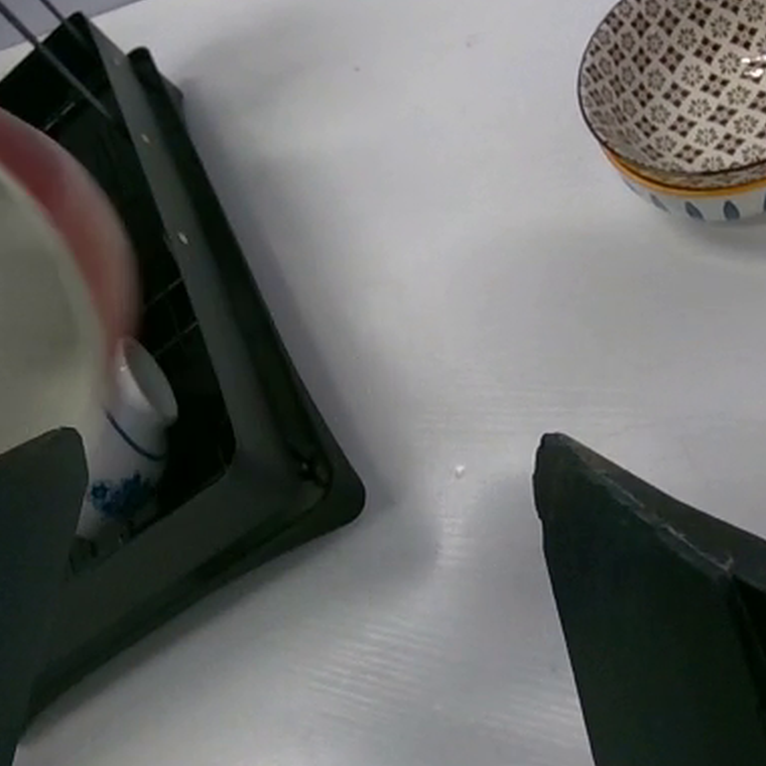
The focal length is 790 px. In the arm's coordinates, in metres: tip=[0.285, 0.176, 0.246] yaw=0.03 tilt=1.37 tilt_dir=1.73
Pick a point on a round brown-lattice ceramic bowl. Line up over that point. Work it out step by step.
Round brown-lattice ceramic bowl: pixel (730, 65)
Going straight down, the gripper lands at: (621, 612)
Offset right in the picture ≈ 0.094 m
Offset up in the picture ≈ 0.237 m
Picture right, in the arm's axes = (cos(yaw), sin(yaw)) = (cos(0.03), sin(0.03)) = (1.000, 0.030)
Picture up, in the arm's axes = (-sin(yaw), cos(yaw)) = (-0.030, 1.000)
Move = offset right × picture right + offset up × picture up = 0.094 × (1.000, 0.030) + 0.237 × (-0.030, 1.000) = (0.087, 0.240) m
New position = tip + move = (0.285, 0.176) + (0.087, 0.240) = (0.372, 0.416) m
Distance to move = √(0.087² + 0.240²) = 0.255 m
Lined up already (within 0.02 m)? 0.255 ≥ 0.02, so no
